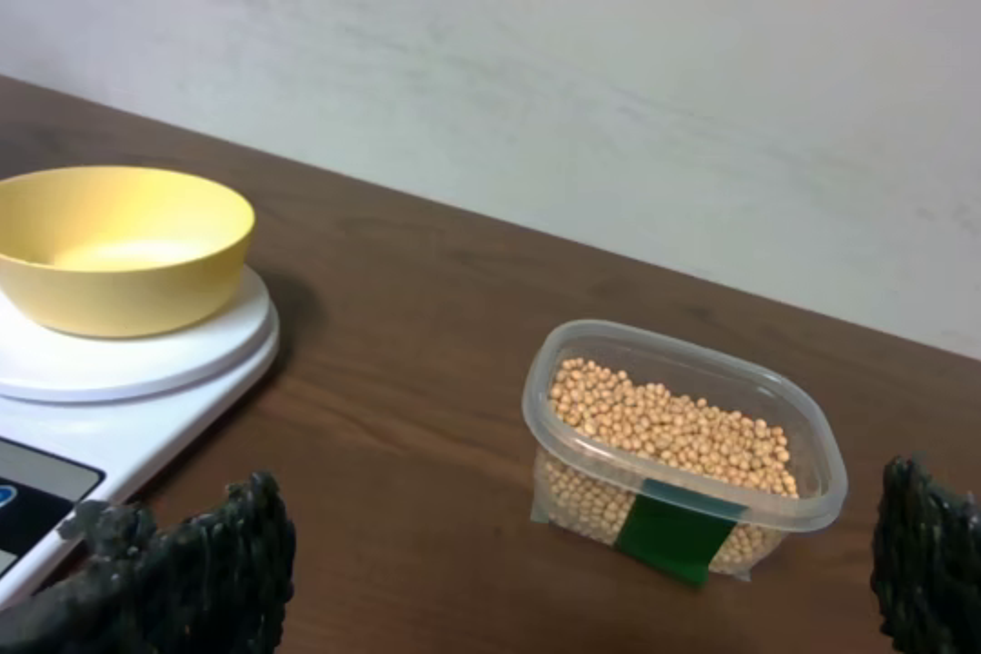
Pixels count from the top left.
(1) What side-to-side motion aligns the claw with the bowl at (x=124, y=238)?
1: 25 centimetres to the right
2: 25 centimetres to the left
Solution: 2
(2) The scale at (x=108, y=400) is on the left or the right of the end effector?
1: right
2: left
Solution: 2
(3) if the hand moves 20 centimetres straight ahead, does it still fall short of the scale
1: Yes
2: No
Solution: 2
(4) how far ahead of the gripper tips is the bowl at (x=124, y=238) along its axis
1: 25 centimetres
2: 110 centimetres
3: 234 centimetres
4: 52 centimetres
Solution: 1
